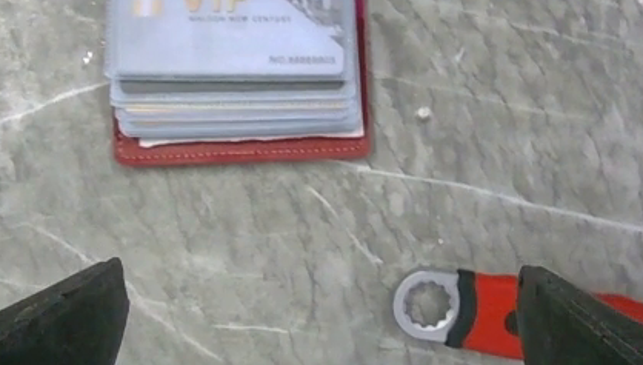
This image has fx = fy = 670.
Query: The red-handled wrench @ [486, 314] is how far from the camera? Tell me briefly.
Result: Estimated at 0.279 metres.
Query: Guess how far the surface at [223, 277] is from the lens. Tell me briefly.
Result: Depth: 0.286 metres.
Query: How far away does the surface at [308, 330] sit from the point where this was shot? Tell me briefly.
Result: Looks like 0.289 metres.
